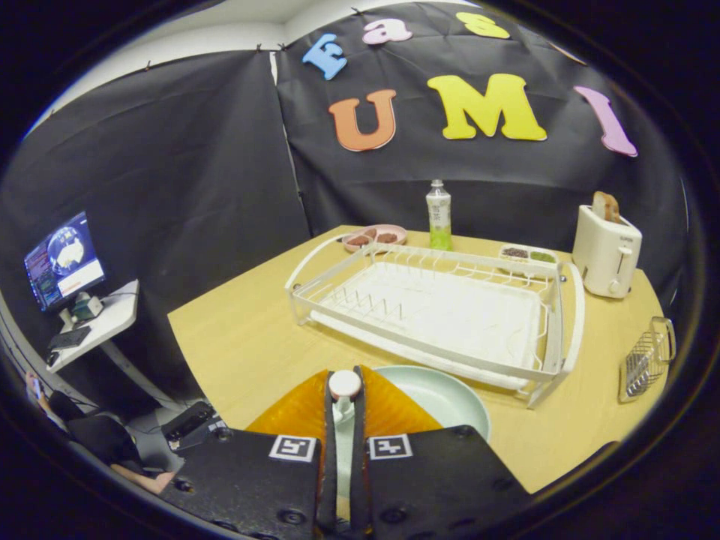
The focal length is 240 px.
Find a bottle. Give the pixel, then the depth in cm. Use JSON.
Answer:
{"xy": [438, 214], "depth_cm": 57.2}

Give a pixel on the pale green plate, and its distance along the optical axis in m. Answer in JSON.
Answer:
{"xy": [439, 398], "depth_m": 0.231}

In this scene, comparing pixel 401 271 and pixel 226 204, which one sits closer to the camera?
pixel 401 271

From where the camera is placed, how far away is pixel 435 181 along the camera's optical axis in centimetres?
56.8

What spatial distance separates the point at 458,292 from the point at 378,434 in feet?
1.359

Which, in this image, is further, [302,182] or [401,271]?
[302,182]

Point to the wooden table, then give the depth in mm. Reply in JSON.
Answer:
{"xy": [235, 352], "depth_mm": 343}

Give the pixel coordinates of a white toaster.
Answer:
[604, 251]

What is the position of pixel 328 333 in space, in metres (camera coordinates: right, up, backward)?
(-0.050, -0.119, -0.382)

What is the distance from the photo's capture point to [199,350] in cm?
34.8

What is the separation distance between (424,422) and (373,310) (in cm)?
35.2

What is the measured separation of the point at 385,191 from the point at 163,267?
90.9cm

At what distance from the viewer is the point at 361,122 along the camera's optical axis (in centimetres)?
80.5

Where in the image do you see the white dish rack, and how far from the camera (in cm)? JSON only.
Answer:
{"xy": [445, 307], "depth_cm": 40.4}

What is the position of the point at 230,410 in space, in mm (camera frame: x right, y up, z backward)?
(-169, -215, -233)

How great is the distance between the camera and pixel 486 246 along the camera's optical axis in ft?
2.206

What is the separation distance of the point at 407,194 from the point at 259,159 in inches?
26.34

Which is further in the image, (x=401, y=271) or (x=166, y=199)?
(x=166, y=199)

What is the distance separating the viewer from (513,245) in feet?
2.108

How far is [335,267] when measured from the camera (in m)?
0.461

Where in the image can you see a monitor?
(63,259)

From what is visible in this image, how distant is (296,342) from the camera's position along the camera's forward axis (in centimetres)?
36.4

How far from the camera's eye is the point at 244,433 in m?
0.057
